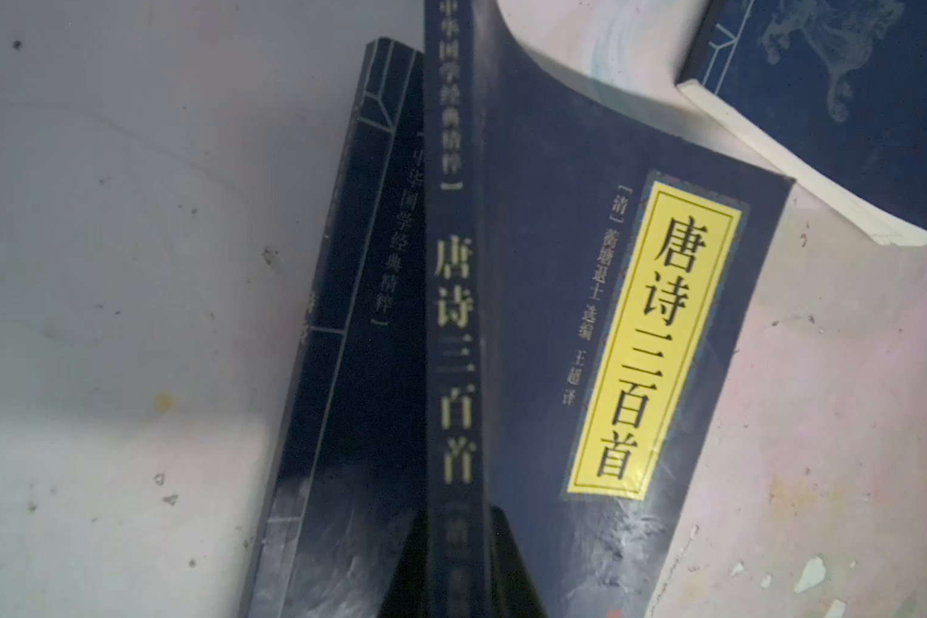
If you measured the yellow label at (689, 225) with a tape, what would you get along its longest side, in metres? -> 0.085 metres
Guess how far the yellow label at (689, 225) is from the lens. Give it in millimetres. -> 114 millimetres
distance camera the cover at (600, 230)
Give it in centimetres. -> 11.0 centimetres
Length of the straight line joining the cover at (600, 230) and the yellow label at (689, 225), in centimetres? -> 2.6 centimetres
